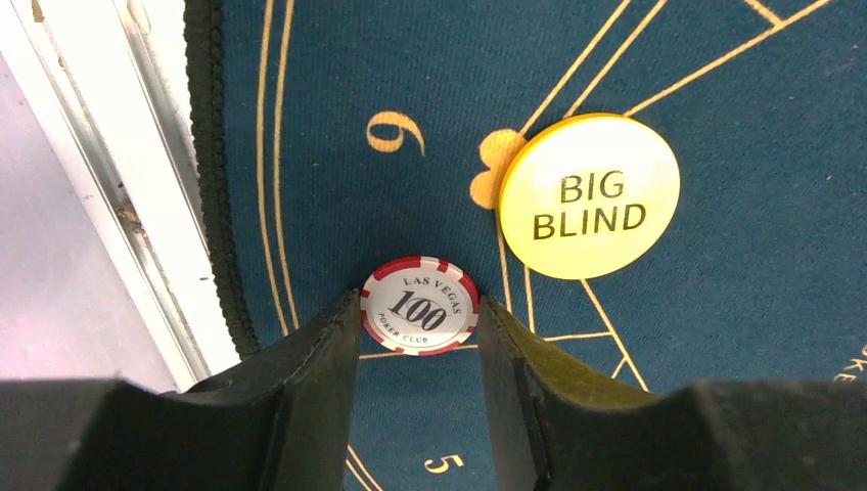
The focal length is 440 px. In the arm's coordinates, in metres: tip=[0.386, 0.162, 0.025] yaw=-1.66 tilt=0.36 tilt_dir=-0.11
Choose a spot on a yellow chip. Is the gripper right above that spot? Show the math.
Yellow chip: pixel (591, 179)
Where the gripper would land: (418, 302)
Error right in the image: about 0.047 m
Error up in the image: about 0.046 m
Image right, in the arm's axes = (cos(yaw), sin(yaw)) = (cos(-1.66), sin(-1.66)) = (-0.089, -0.996)
Image up, in the arm's axes = (-sin(yaw), cos(yaw)) = (0.996, -0.089)
Move = error right * image right + error up * image up = 0.047 * (-0.089, -0.996) + 0.046 * (0.996, -0.089) = (0.042, -0.051) m
New position = tip + move = (0.386, 0.162) + (0.042, -0.051) = (0.428, 0.111) m
Length of the move = sqrt(0.042^2 + (-0.051)^2) = 0.066 m
Lined up (within 0.02 m)? 0.066 >= 0.02, so no
